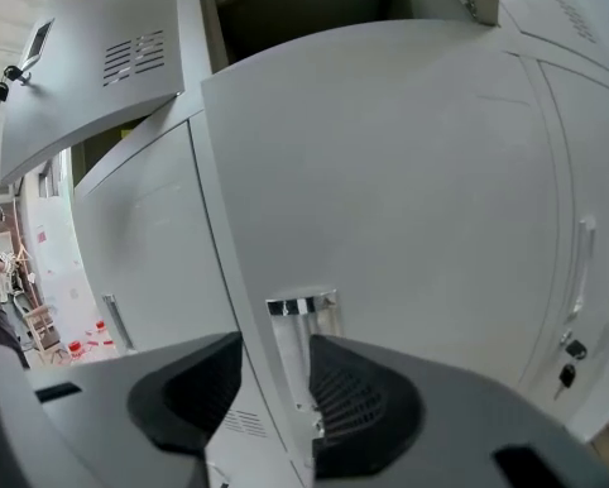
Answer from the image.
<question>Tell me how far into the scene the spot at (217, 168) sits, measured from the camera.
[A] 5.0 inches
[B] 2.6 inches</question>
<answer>A</answer>
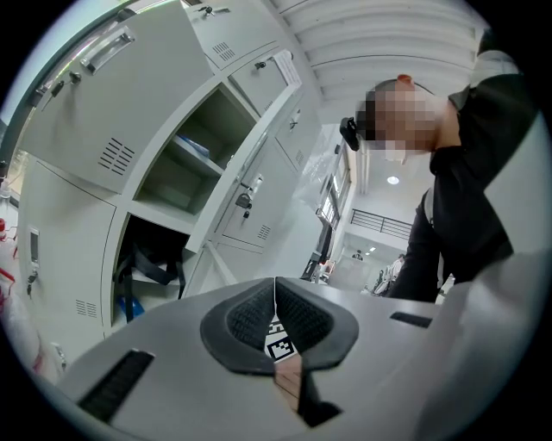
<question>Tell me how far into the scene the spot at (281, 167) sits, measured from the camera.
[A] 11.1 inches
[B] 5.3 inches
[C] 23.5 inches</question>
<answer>C</answer>
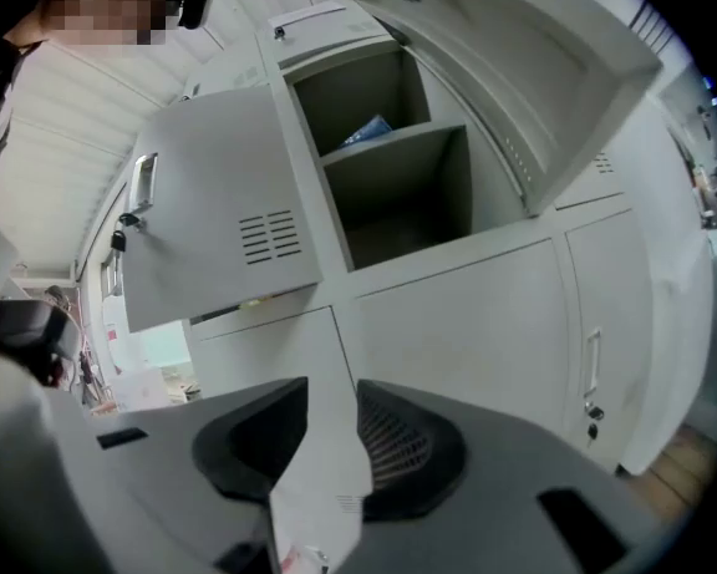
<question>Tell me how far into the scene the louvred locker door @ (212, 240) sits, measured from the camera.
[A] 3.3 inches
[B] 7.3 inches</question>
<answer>B</answer>
